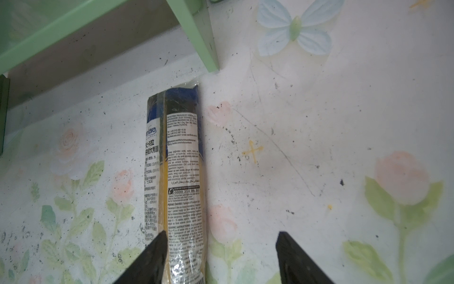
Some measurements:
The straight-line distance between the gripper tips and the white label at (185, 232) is 0.088 metres.
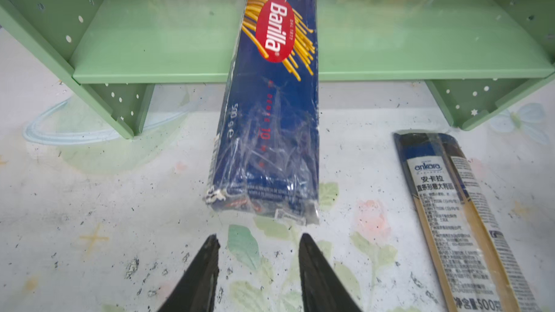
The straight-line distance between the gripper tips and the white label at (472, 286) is 0.250 metres.
